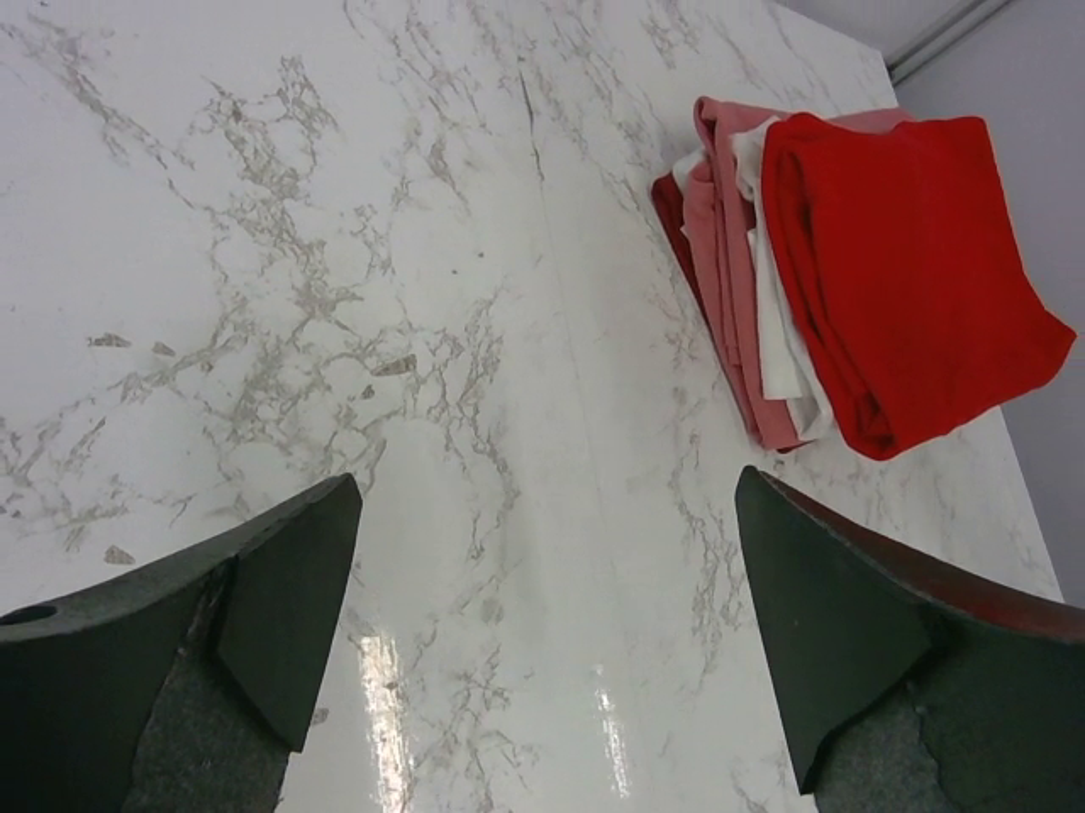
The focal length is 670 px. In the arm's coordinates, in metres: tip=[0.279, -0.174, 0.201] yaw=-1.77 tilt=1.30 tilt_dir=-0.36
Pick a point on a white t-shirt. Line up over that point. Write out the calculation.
White t-shirt: pixel (778, 324)
Going straight down, the gripper lands at: (338, 582)
Error right in the picture ≈ 0.249 m
Error up in the picture ≈ 0.173 m
Picture right, in the arm's axes = (cos(yaw), sin(yaw)) = (cos(-1.77), sin(-1.77)) = (-0.198, -0.980)
Picture up, in the arm's axes = (-sin(yaw), cos(yaw)) = (0.980, -0.198)
Move = error right · picture right + error up · picture up = 0.249 · (-0.198, -0.980) + 0.173 · (0.980, -0.198) = (0.120, -0.278) m
Goal = tip + move = (0.279, -0.174) + (0.120, -0.278) = (0.399, -0.452) m
Distance to move = √(0.120² + (-0.278)²) = 0.303 m
Already lined up (within 0.02 m)? 0.303 ≥ 0.02, so no
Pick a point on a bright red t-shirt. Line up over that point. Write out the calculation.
Bright red t-shirt: pixel (907, 254)
Going straight down, the gripper lands at: (338, 582)
Error right in the picture ≈ 0.306 m
Error up in the picture ≈ 0.211 m
Picture right, in the arm's axes = (cos(yaw), sin(yaw)) = (cos(-1.77), sin(-1.77)) = (-0.198, -0.980)
Picture up, in the arm's axes = (-sin(yaw), cos(yaw)) = (0.980, -0.198)
Move = error right · picture right + error up · picture up = 0.306 · (-0.198, -0.980) + 0.211 · (0.980, -0.198) = (0.146, -0.342) m
Goal = tip + move = (0.279, -0.174) + (0.146, -0.342) = (0.425, -0.516) m
Distance to move = √(0.146² + (-0.342)²) = 0.372 m
Already lined up (within 0.02 m)? 0.372 ≥ 0.02, so no
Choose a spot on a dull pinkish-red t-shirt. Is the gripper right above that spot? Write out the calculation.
Dull pinkish-red t-shirt: pixel (728, 254)
Going straight down, the gripper lands at: (338, 582)
Error right in the picture ≈ 0.222 m
Error up in the picture ≈ 0.224 m
Picture right, in the arm's axes = (cos(yaw), sin(yaw)) = (cos(-1.77), sin(-1.77)) = (-0.198, -0.980)
Picture up, in the arm's axes = (-sin(yaw), cos(yaw)) = (0.980, -0.198)
Move = error right · picture right + error up · picture up = 0.222 · (-0.198, -0.980) + 0.224 · (0.980, -0.198) = (0.176, -0.262) m
Goal = tip + move = (0.279, -0.174) + (0.176, -0.262) = (0.455, -0.436) m
Distance to move = √(0.176² + (-0.262)²) = 0.316 m
Lined up (within 0.02 m)? 0.316 ≥ 0.02, so no
